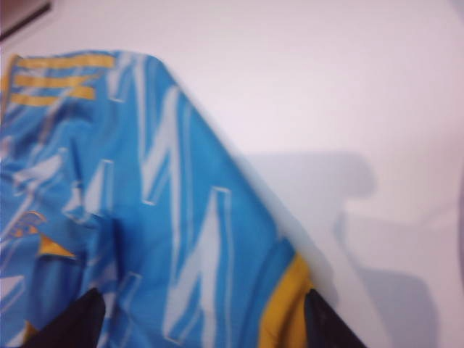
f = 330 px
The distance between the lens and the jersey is 24.2 cm.
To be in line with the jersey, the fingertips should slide 7.3 cm to the left.
